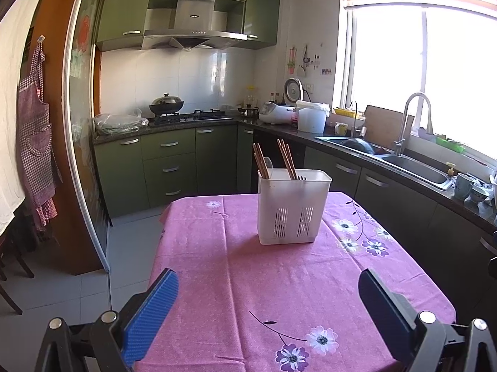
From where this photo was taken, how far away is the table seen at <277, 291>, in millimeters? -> 374 millimeters from the camera.
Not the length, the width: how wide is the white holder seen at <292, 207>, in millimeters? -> About 139 millimeters across.
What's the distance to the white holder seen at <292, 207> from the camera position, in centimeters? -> The white holder seen at <292, 207> sits about 44.3 centimeters away.
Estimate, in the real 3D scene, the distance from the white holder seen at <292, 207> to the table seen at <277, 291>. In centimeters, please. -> My estimate is 16.8 centimeters.
